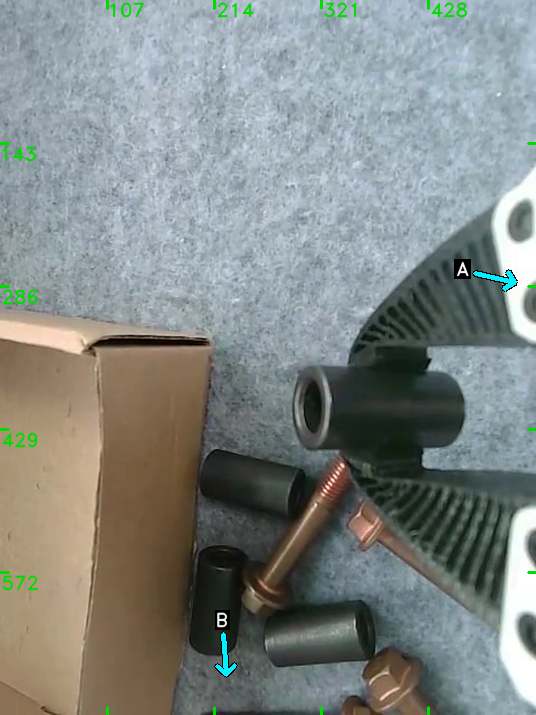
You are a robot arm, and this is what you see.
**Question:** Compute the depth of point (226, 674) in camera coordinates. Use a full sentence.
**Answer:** From where the picture was taken, point (226, 674) is about 19.9 cm away.

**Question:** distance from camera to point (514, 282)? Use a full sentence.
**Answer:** In this image, the depth of point (514, 282) is roughly 7.4 cm.

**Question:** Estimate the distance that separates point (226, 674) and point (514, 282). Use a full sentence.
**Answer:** Point (514, 282) lies at a distance from point (226, 674) of about 19.3 cm.

